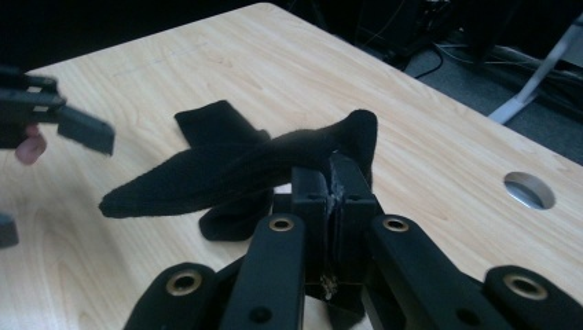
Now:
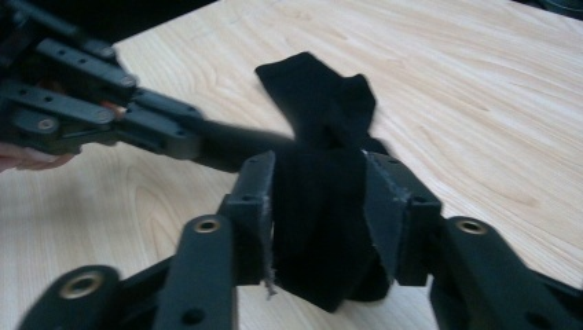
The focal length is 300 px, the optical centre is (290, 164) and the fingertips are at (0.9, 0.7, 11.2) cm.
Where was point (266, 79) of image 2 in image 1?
[184, 125]
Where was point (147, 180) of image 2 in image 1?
[57, 223]
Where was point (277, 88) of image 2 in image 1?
[193, 134]
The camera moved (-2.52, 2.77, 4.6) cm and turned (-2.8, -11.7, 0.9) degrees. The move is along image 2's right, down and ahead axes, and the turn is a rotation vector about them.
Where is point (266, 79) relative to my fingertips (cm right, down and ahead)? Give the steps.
In image 1: (184, 125)
Lens distortion: small
With the camera's turn undone = (184, 125) rotated by (2.8, 11.7, -0.9) degrees = (248, 113)
Disparity in y = 113 - 79 = 34 px
Pixels from centre = 113 - 164 = -51 px
Depth = (focal length * move down - pixels from centre * move ahead) / disparity = (300 * 2.77 - (-51) * 4.6) / 34 = (831 - (-234.6)) / 34 = 1065.6 / 34 = 31.3 cm
Right of the camera = (x - centre x) * depth / focal length = (266 - 290) * 31.3 / 300 = -2.5 cm
Down from the camera = (y - centre y) * depth / focal length = (79 - 164) * 31.3 / 300 = -8.9 cm
Offset = (right, down, depth) - fingertips = (-2.5, -8.9, 31.3) - (0.9, 0.7, 11.2) = (-3.4, -9.6, 20.1) cm
Would closing now pinch that exact spot? no
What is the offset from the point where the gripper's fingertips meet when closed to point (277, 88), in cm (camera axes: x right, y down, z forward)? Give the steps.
In image 1: (193, 134)
Lens distortion: small
With the camera's turn undone = (193, 134) rotated by (2.8, 11.7, -0.9) degrees = (256, 122)
Disparity in y = 122 - 88 = 34 px
Pixels from centre = 122 - 164 = -42 px
Depth = (focal length * move down - pixels from centre * move ahead) / disparity = (300 * 2.77 - (-42) * 4.6) / 34 = (831 - (-193.2)) / 34 = 1024.2 / 34 = 30.1 cm
Right of the camera = (x - centre x) * depth / focal length = (277 - 290) * 30.1 / 300 = -1.3 cm
Down from the camera = (y - centre y) * depth / focal length = (88 - 164) * 30.1 / 300 = -7.6 cm
Offset = (right, down, depth) - fingertips = (-1.3, -7.6, 30.1) - (0.9, 0.7, 11.2) = (-2.2, -8.3, 18.9) cm
Would closing now pinch that exact spot? no
